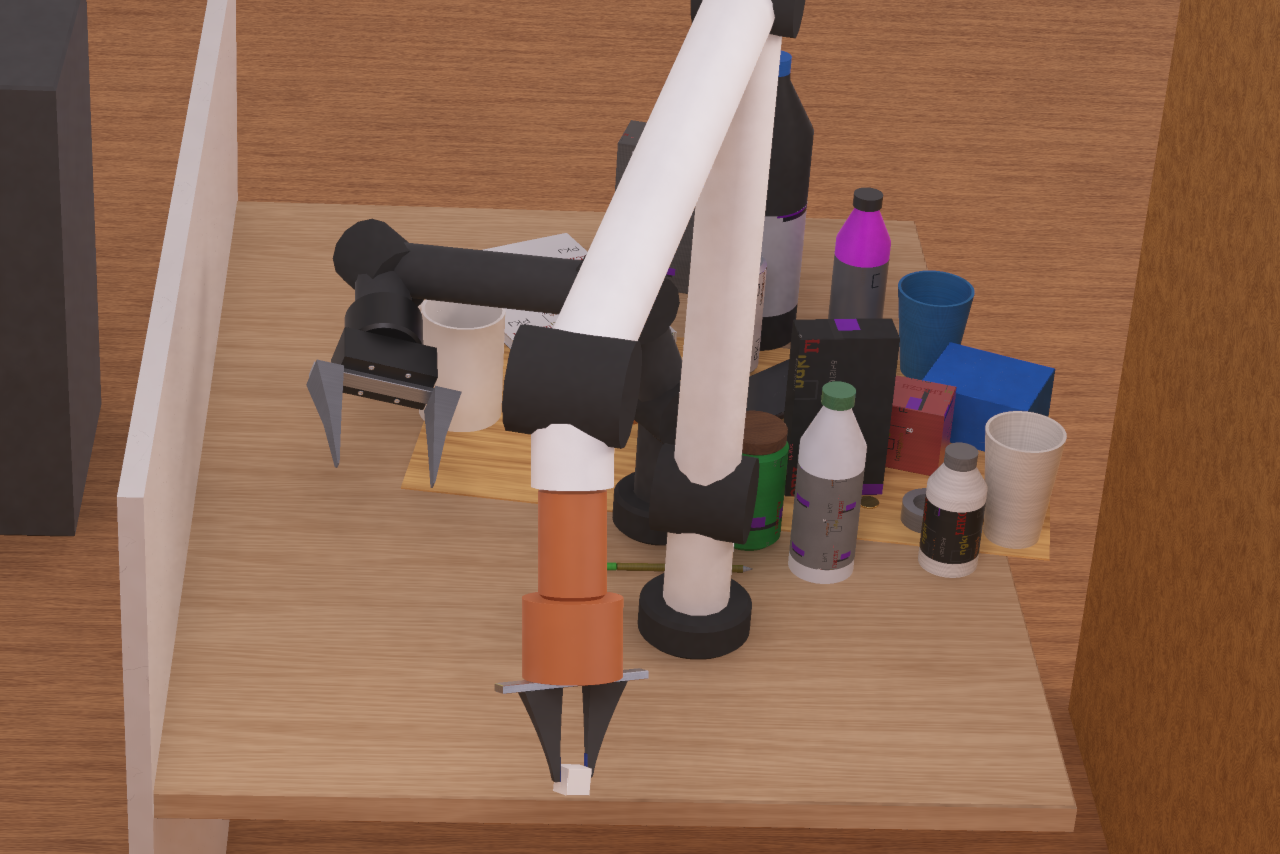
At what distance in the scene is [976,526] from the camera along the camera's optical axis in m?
2.797

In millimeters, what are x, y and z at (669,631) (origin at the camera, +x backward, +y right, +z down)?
(-2671, 26, 178)

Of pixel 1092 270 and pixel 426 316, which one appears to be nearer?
pixel 426 316

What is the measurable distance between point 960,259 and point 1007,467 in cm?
207.2

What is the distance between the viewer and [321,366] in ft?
8.859

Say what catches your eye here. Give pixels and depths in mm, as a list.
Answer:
- box [852, 364]: 2854 mm

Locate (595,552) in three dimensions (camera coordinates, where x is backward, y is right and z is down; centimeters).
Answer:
(-212.3, -3.1, 8.7)

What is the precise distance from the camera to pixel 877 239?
3.112m

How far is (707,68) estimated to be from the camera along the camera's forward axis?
7.619 ft

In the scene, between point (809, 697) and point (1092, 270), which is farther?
point (1092, 270)

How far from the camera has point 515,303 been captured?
275.2cm

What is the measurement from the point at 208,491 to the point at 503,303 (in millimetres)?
348

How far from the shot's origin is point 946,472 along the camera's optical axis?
278.0 centimetres

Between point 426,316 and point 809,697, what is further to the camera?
point 426,316

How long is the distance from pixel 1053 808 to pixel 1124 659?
3.330 feet

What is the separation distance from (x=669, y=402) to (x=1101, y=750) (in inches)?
43.17

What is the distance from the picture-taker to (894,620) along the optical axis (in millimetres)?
2754

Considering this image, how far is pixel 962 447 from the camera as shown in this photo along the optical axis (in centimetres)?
278.5
